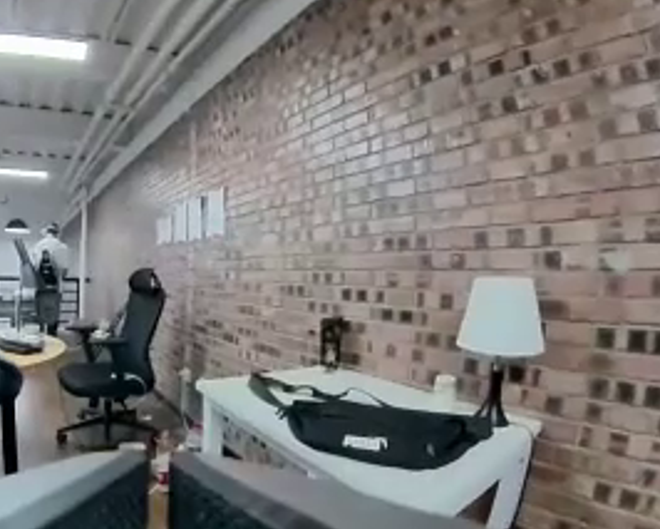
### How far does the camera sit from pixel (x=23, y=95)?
2.76 meters

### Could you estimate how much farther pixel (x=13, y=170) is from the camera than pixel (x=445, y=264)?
2.04 meters

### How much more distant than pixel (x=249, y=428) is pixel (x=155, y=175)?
2.13 meters

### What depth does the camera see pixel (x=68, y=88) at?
2.87 meters

